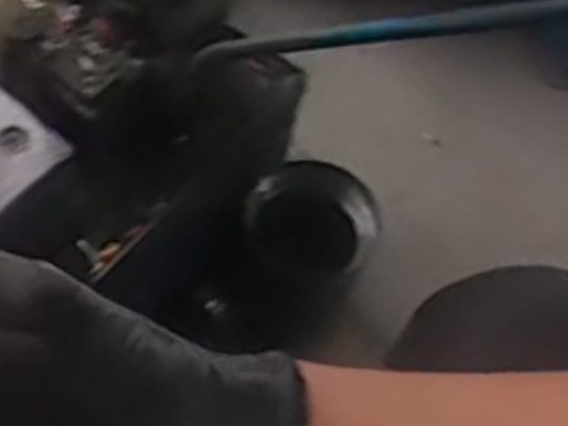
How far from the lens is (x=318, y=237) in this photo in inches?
37.27

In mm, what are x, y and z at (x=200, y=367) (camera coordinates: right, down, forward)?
(-31, 57, 384)

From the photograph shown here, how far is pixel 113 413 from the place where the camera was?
377mm

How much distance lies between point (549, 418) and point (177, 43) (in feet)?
1.439

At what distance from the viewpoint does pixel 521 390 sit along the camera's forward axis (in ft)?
1.426

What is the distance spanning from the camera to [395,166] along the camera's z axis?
50.27 inches

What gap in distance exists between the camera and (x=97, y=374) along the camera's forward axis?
370 mm

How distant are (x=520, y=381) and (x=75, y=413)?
18.0 centimetres

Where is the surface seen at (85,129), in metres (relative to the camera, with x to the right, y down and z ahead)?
(-0.145, -0.061, 0.746)

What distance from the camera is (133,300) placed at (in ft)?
2.988

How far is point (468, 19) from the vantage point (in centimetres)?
54.5

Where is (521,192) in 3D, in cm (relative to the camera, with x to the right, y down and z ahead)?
(26.3, -2.2, 125.2)

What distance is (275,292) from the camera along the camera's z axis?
0.942m

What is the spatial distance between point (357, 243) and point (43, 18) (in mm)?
362

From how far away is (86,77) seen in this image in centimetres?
74.0
